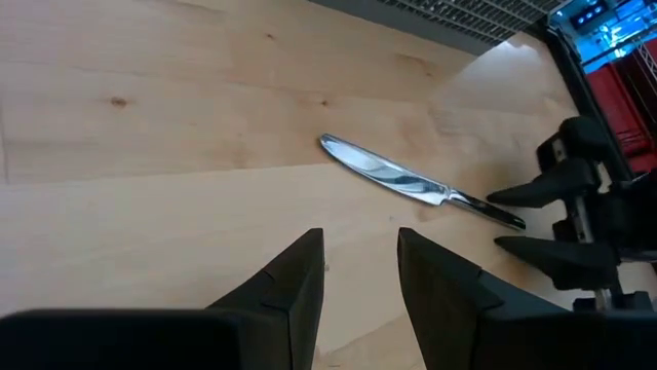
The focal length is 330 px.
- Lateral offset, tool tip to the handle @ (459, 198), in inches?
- I need to move sideways to line up with the handle @ (459, 198), and the move is 3.4 inches to the right.
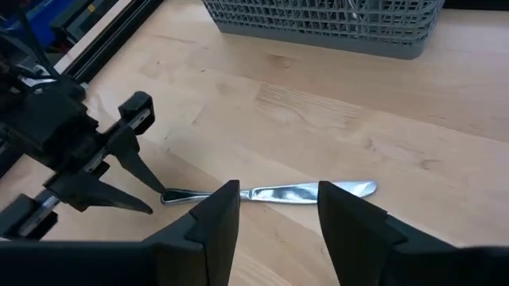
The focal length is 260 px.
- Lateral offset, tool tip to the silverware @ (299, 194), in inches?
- I need to move sideways to line up with the silverware @ (299, 194), and the move is 1.3 inches to the right.
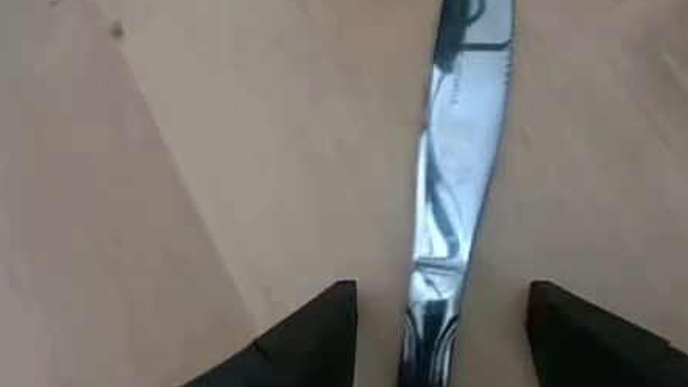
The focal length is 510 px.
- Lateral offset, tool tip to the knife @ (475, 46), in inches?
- I need to move sideways to line up with the knife @ (475, 46), and the move is 0.3 inches to the right.
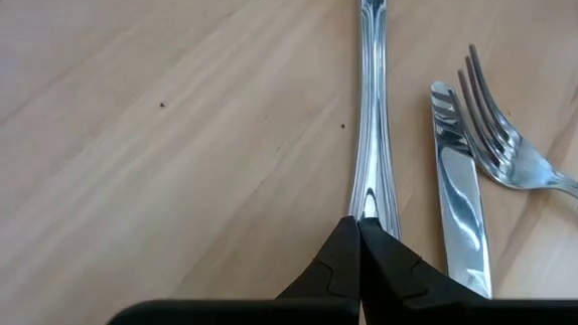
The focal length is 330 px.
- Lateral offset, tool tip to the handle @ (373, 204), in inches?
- I need to move sideways to line up with the handle @ (373, 204), and the move is 0.2 inches to the right.
